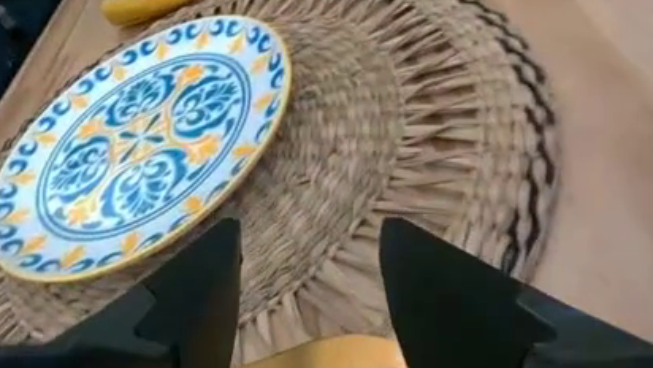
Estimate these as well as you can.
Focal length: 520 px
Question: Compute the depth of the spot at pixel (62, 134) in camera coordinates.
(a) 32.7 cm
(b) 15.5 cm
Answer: (a)

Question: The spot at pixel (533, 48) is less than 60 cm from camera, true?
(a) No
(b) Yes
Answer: (b)

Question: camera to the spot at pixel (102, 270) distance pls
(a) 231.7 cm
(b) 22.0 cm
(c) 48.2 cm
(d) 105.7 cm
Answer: (b)

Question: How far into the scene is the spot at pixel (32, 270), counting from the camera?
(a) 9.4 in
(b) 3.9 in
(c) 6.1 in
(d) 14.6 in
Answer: (a)

